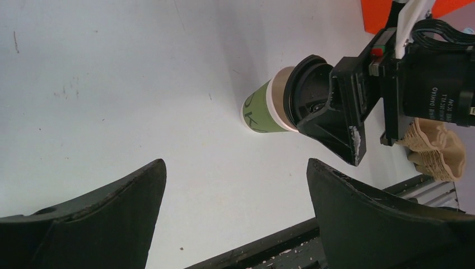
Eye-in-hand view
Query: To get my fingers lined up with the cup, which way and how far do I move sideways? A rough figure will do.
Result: 0.04 meters to the right
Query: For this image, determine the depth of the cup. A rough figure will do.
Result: 0.32 meters
